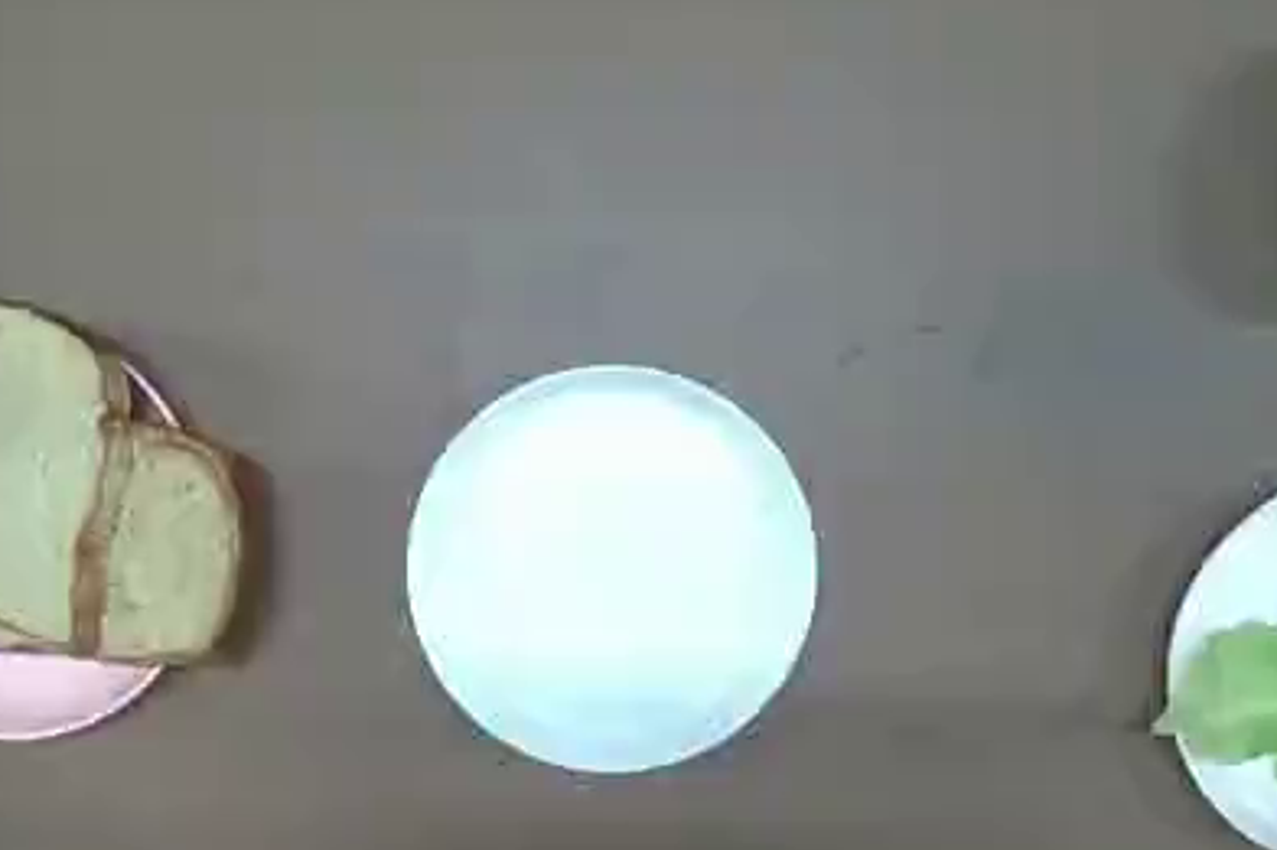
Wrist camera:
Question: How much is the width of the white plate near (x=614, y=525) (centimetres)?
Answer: Around 18.5 cm, I'd say.

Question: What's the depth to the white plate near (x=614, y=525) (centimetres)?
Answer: 57.1 cm from the camera.

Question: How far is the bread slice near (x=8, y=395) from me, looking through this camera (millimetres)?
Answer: It's roughly 559 mm from the lens.

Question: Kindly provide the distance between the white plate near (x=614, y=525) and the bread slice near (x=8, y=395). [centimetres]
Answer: Looks like 27.6 cm.

